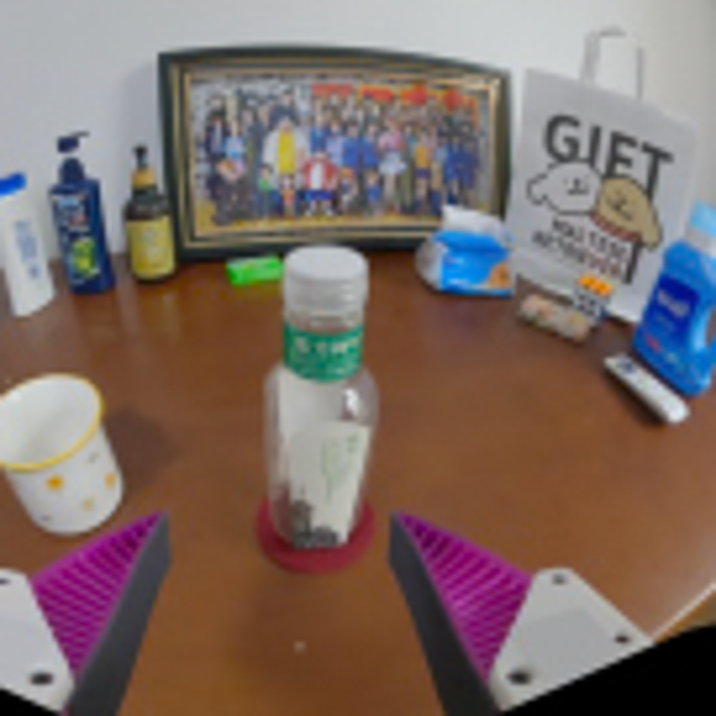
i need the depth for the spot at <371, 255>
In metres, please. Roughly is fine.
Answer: 0.76 meters
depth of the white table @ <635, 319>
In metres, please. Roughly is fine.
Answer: can't see any white table
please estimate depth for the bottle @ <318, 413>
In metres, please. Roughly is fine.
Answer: 0.23 meters
